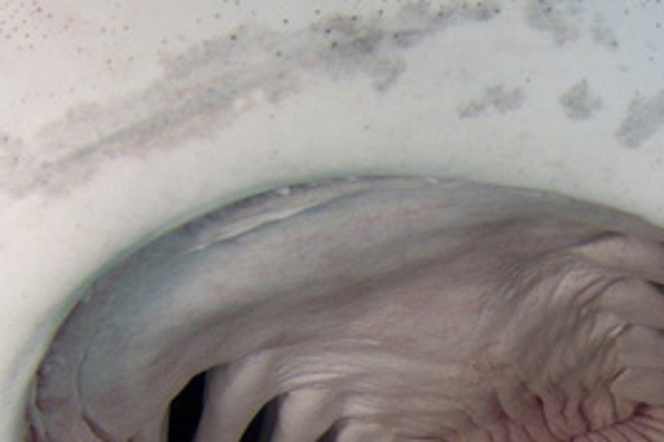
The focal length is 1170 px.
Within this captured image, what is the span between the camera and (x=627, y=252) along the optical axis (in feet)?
6.60

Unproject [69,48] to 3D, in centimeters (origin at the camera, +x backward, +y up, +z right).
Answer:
(-114, 15, -24)

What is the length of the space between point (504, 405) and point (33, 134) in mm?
1641

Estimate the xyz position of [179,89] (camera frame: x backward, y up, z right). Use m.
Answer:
(-1.12, 0.12, -0.14)

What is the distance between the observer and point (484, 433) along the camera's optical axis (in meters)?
2.67

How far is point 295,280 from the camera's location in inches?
70.3

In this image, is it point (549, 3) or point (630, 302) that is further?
point (630, 302)

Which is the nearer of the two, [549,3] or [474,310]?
[549,3]

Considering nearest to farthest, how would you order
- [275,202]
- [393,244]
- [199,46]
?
[199,46], [275,202], [393,244]

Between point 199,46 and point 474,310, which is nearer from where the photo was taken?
point 199,46

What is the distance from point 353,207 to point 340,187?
0.39ft

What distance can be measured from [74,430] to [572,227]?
2.71ft

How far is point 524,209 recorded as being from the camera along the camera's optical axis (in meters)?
1.78

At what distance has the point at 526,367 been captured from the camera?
8.24ft

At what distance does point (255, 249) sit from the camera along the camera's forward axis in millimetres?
1659

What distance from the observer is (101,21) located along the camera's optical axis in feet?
3.68

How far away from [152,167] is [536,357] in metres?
1.50

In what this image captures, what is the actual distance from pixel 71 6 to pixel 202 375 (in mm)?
1192

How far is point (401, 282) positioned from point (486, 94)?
2.99 ft

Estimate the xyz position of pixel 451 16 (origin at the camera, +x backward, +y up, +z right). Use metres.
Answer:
(-1.13, 0.19, 0.11)

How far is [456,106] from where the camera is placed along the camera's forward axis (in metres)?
1.14

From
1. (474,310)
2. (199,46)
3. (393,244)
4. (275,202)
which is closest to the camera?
(199,46)
